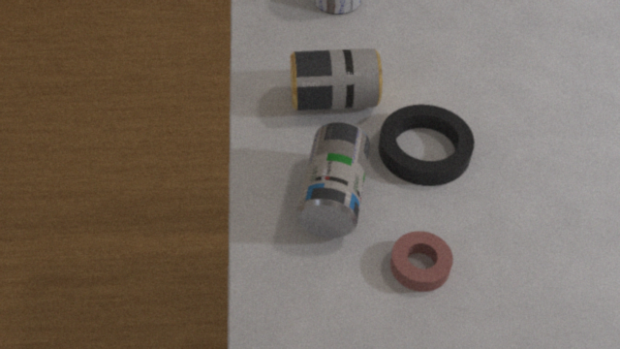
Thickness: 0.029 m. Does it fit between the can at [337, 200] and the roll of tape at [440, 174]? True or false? False
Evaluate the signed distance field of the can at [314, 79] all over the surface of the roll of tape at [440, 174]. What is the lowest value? Approximately 0.022 m
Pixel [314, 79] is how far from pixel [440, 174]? Approximately 0.188 m
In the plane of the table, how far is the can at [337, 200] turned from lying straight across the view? Approximately 80 deg
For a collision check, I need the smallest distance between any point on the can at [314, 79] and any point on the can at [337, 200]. Approximately 0.055 m
